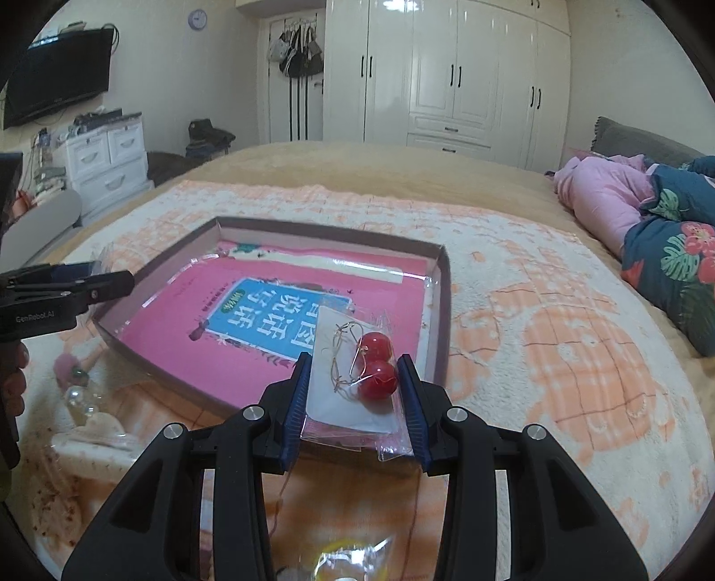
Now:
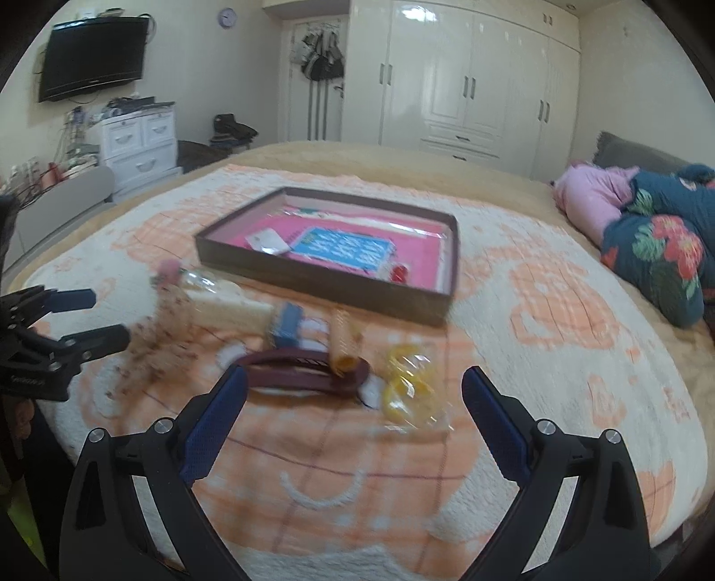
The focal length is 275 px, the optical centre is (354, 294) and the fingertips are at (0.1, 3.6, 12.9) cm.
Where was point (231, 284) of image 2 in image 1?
[108, 414]
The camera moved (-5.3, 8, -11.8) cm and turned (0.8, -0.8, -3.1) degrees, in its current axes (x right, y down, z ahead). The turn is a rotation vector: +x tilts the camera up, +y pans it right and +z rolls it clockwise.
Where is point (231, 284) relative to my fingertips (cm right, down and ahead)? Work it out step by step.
Match in image 1: (108, 414)
Lens distortion: too large to triangulate
Depth ≈ 23.2 cm
Right of the camera ≈ -11.2 cm
Down from the camera ≈ -0.8 cm
Offset = (right, down, depth) − fingertips = (-11.2, -0.8, 23.2) − (0.1, 3.6, 12.9) = (-11.3, -4.4, 10.3) cm
Between the fingers? no
